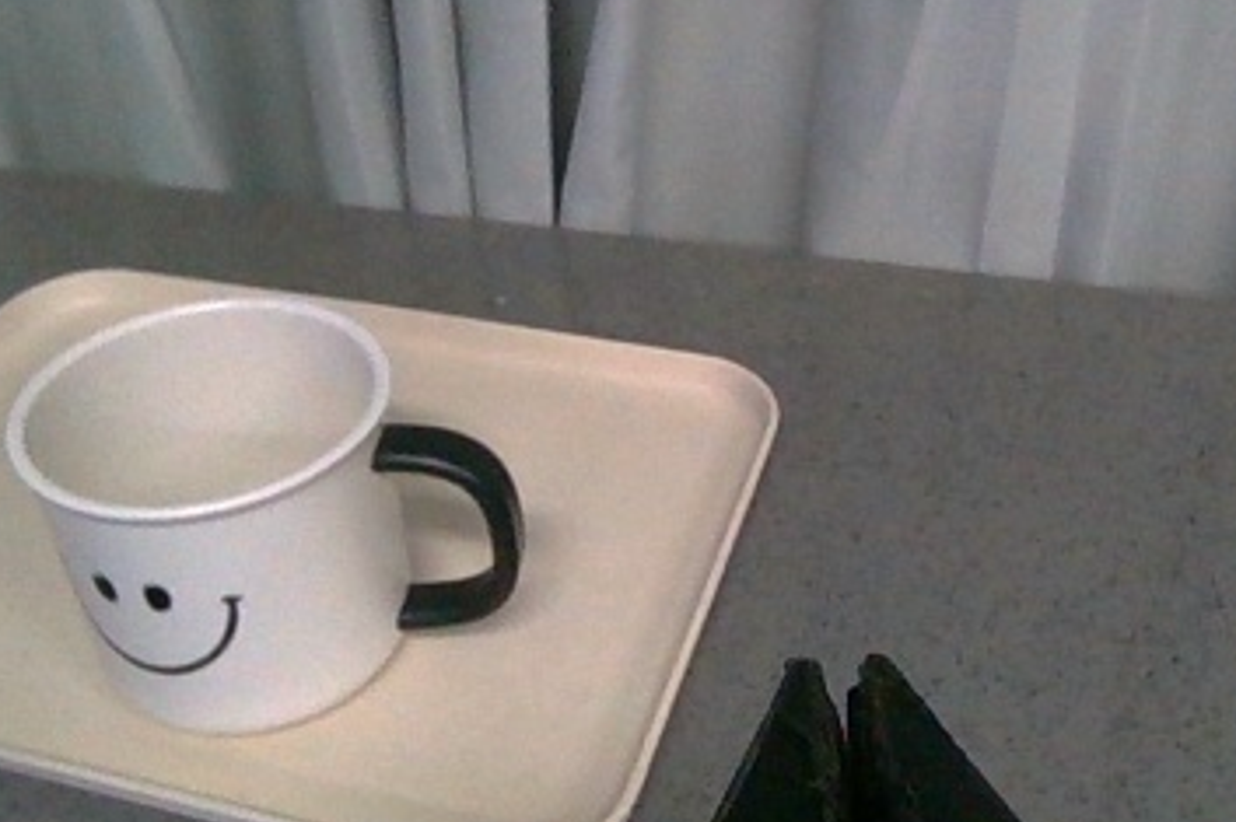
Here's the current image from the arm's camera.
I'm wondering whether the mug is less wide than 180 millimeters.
Yes
